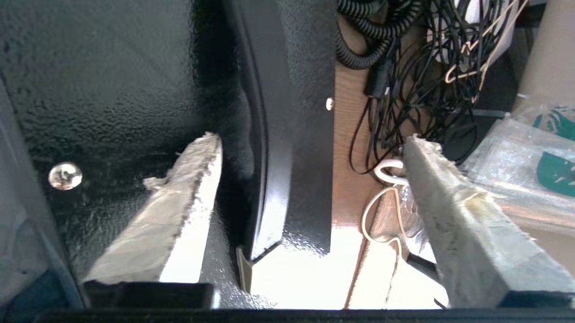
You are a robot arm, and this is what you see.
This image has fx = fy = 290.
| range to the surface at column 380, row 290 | 70.3 centimetres |
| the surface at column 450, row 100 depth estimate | 59.2 centimetres |
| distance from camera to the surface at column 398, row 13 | 42.2 centimetres |
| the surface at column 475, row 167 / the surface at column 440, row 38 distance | 23.5 centimetres |
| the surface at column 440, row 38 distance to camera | 50.5 centimetres |
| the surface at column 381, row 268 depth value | 66.2 centimetres |
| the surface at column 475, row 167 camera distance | 49.3 centimetres |
